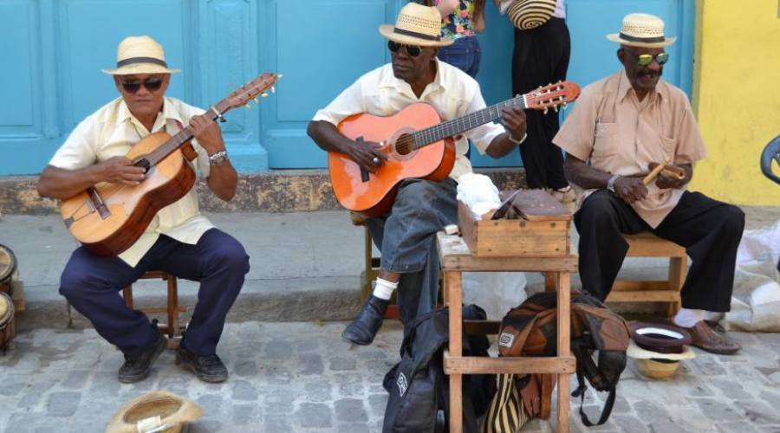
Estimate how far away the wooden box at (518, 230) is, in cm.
371.1
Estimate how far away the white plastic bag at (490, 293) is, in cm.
503.5
